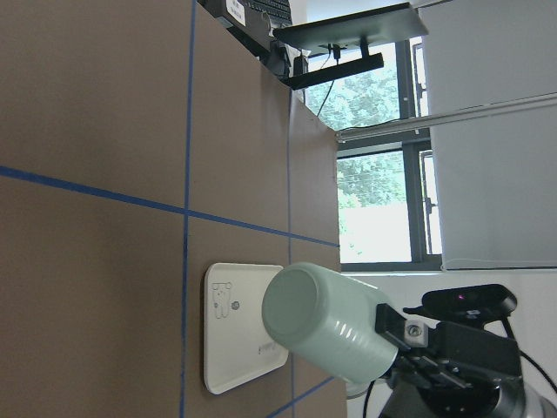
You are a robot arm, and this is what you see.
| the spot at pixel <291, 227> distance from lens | 43in |
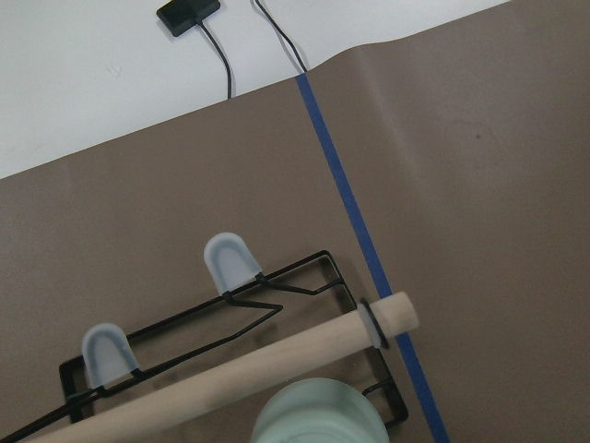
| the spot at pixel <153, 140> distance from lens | 16in |
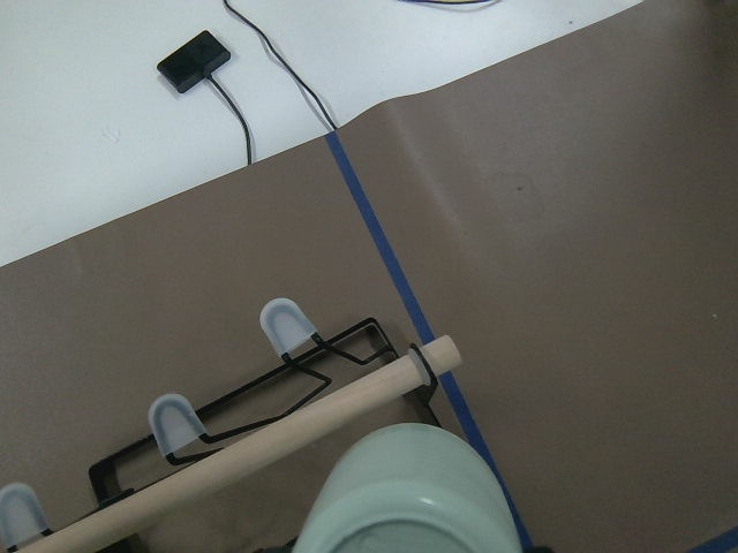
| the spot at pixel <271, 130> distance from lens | 23in |
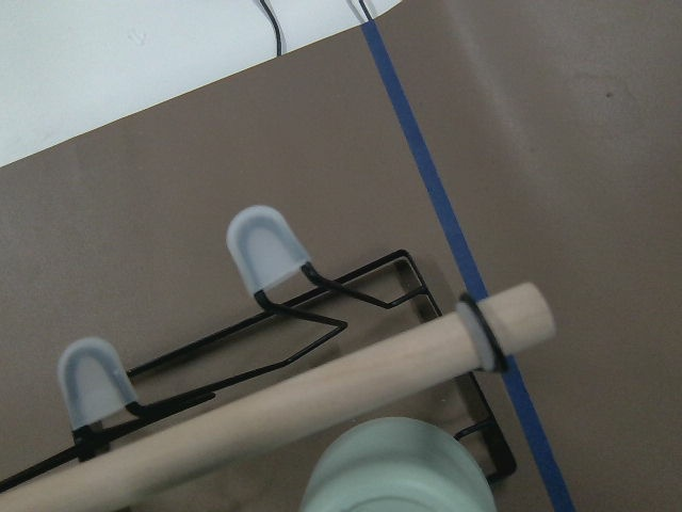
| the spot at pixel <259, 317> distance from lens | 12in |
